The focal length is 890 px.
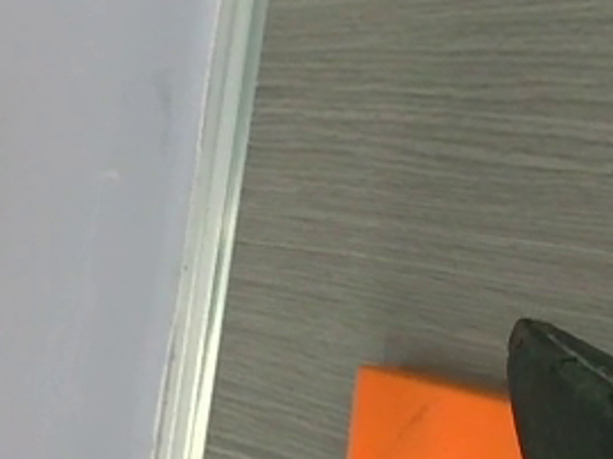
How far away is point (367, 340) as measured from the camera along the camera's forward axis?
31.1cm

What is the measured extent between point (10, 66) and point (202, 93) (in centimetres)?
10.5

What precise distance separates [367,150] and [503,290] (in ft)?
0.24

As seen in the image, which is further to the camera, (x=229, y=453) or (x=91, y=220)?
(x=91, y=220)

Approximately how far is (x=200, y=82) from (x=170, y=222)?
7.0 cm

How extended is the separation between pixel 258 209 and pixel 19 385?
0.13 metres

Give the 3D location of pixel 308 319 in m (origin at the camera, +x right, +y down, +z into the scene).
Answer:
(0.001, 0.033, 0.327)

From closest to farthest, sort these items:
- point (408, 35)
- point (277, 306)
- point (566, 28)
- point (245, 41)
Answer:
1. point (566, 28)
2. point (408, 35)
3. point (277, 306)
4. point (245, 41)

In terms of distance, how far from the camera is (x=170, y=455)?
0.41m

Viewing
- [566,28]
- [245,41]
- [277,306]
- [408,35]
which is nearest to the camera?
[566,28]

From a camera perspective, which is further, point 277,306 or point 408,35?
point 277,306

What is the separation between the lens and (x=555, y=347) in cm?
13.3

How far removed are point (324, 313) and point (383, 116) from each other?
7.4 centimetres

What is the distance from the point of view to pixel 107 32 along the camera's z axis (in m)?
0.39

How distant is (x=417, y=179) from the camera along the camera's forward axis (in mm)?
304

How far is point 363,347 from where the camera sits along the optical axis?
31.2 cm

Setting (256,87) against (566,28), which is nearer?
(566,28)

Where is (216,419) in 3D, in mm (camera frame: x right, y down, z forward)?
(-36, 75, 352)

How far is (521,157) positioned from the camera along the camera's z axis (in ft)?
0.92

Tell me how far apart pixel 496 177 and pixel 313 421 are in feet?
0.36

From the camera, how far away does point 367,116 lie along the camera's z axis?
319 millimetres

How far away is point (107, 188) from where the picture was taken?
0.40 m

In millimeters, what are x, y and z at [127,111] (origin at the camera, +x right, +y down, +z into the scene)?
(-82, -54, 403)
